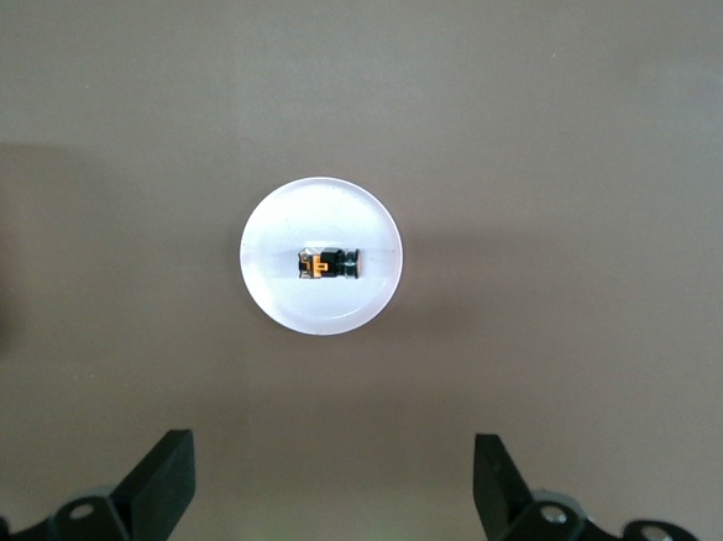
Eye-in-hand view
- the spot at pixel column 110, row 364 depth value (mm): 592
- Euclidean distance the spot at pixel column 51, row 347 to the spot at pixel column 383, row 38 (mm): 534
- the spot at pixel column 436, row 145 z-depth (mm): 538
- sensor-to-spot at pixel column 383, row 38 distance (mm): 512
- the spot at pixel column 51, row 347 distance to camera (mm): 585
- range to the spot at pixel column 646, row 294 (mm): 585
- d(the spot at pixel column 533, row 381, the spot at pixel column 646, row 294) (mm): 177
